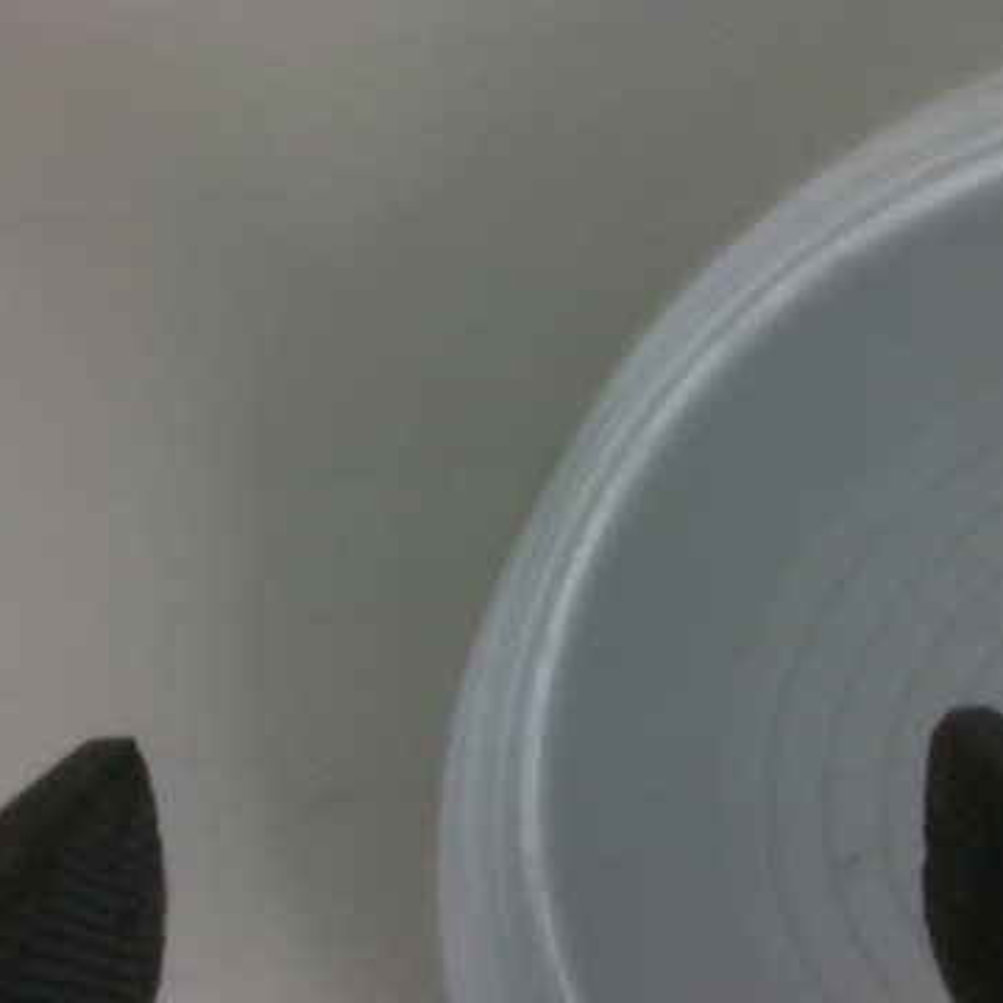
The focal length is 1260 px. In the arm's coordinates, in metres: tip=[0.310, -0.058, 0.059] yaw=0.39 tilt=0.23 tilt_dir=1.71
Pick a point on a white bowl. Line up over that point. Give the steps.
White bowl: at (984, 463)
Spot straight below the gripper: (535, 696)
Gap right in the image ≈ 0.054 m
Gap up in the image ≈ 0.026 m
Image right, in the arm's axes = (cos(yaw), sin(yaw)) = (cos(0.39), sin(0.39)) = (0.925, 0.380)
Image up, in the arm's axes = (-sin(yaw), cos(yaw)) = (-0.380, 0.925)
Move = gap right × image right + gap up × image up = 0.054 × (0.925, 0.380) + 0.026 × (-0.380, 0.925) = (0.040, 0.045) m
Goal = tip + move = (0.310, -0.058) + (0.040, 0.045) = (0.350, -0.013) m
Distance to move = √(0.040² + 0.045²) = 0.060 m
Lined up already (within 0.02 m)? 0.060 ≥ 0.02, so no
